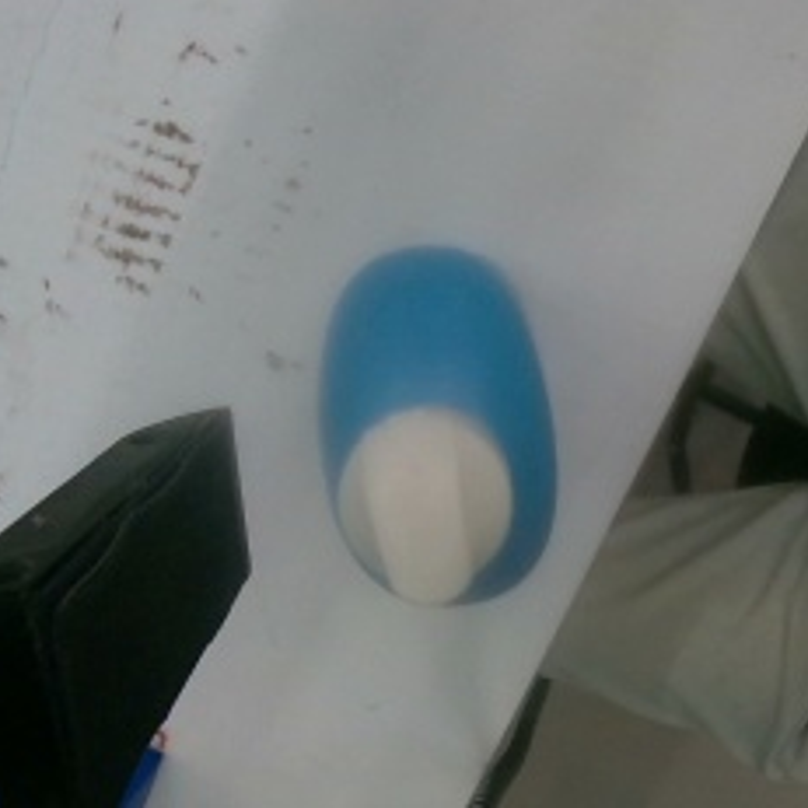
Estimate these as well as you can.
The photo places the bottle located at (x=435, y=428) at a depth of 0.143 m.
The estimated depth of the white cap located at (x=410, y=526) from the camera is 0.138 m.
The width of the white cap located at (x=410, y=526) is 0.033 m.
